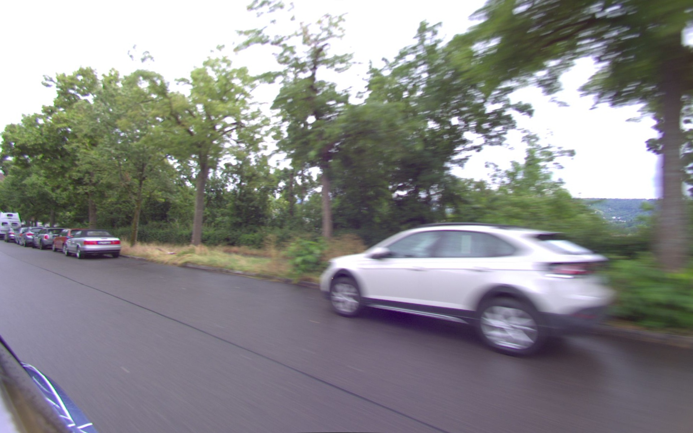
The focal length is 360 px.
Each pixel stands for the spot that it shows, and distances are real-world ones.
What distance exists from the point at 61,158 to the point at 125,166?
26.3 ft

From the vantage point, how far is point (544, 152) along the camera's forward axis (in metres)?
16.7

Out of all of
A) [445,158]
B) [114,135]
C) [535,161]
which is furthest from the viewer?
[114,135]

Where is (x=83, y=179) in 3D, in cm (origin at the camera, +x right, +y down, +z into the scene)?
(-1780, -238, 2493)

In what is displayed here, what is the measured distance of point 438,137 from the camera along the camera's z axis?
510 inches

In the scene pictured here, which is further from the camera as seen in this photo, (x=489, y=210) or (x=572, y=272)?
(x=489, y=210)

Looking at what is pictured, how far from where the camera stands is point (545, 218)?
10519mm

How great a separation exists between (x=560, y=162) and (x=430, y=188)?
8.30 m

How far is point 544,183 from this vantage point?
47.3 ft

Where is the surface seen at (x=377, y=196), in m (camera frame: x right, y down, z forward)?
(1.48, -0.73, 14.54)

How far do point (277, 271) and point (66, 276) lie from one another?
245 inches

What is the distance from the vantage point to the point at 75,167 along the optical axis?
24.5 metres

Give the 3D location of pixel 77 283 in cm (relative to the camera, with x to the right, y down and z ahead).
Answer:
(-682, 171, 931)

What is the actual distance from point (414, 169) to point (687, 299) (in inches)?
365

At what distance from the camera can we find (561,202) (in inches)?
476

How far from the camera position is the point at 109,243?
56.2 ft

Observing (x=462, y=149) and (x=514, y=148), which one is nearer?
(x=462, y=149)

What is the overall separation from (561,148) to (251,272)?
51.5 ft

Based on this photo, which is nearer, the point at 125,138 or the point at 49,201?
the point at 125,138

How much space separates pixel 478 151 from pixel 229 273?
30.1 ft

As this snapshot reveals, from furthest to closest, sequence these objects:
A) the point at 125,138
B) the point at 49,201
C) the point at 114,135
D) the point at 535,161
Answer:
1. the point at 49,201
2. the point at 125,138
3. the point at 114,135
4. the point at 535,161

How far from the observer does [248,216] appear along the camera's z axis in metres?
22.5

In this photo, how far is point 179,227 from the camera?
28.0 meters
